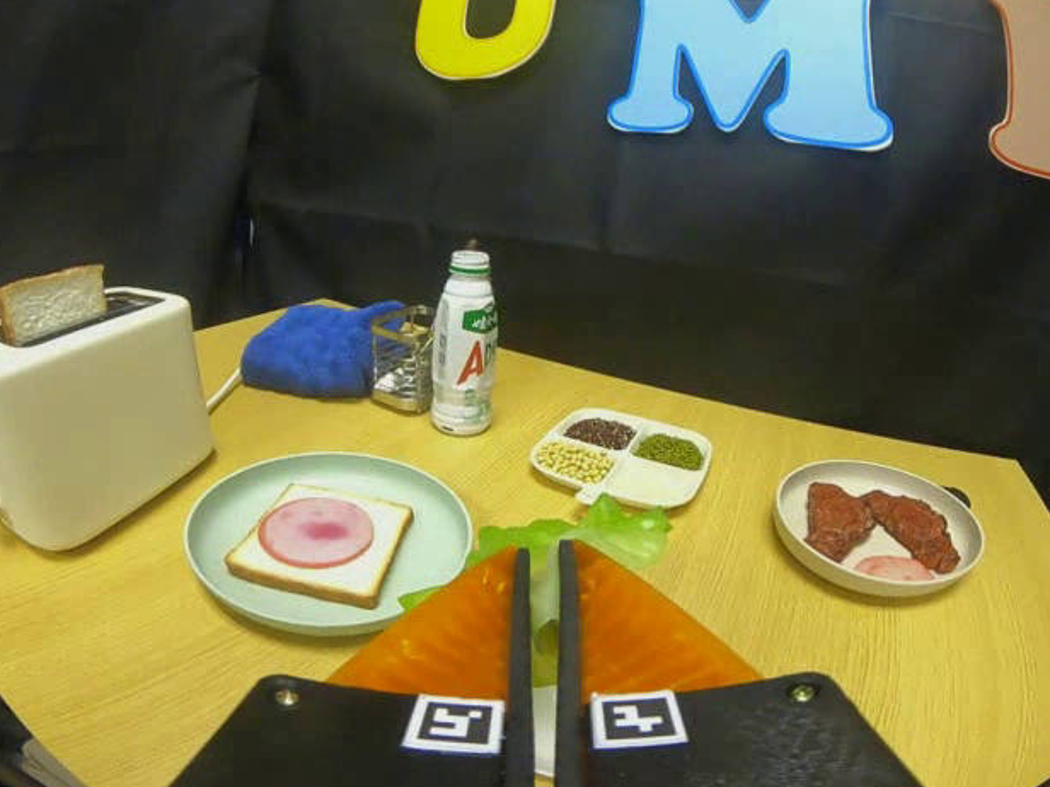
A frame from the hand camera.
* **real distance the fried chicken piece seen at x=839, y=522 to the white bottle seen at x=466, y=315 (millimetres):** 403
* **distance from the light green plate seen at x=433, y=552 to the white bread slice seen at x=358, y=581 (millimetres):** 69
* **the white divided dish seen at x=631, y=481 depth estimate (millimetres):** 483
